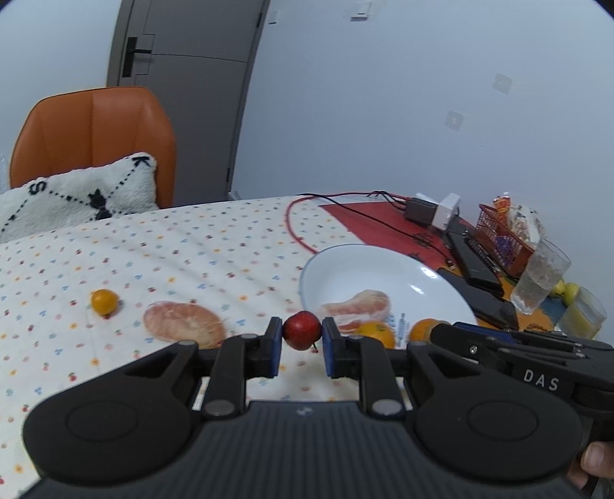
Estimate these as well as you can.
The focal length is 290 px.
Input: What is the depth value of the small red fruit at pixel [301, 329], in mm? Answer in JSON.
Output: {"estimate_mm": 137}
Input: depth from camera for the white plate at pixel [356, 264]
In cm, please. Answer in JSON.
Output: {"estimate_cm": 34.1}
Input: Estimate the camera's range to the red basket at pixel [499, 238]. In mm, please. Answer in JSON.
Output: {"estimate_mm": 545}
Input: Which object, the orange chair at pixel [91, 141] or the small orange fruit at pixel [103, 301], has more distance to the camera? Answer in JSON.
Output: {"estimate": "orange chair"}
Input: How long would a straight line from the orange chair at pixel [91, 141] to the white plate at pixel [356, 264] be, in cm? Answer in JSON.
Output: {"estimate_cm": 74.5}
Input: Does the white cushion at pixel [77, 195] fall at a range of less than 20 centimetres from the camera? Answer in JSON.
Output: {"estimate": false}
